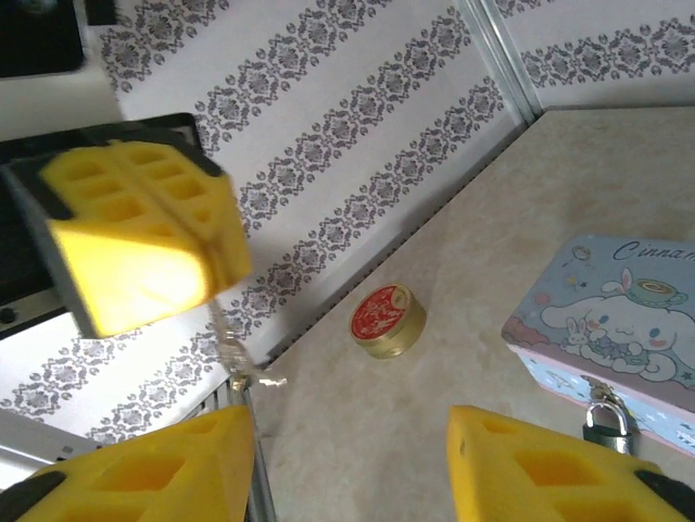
[INFO] pale-blue cartoon tin in view: YES
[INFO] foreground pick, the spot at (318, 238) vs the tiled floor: no tiled floor visible
[INFO] closer one (the spot at (64, 162), the red lid): the spot at (64, 162)
[INFO] tiny padlock visible: YES
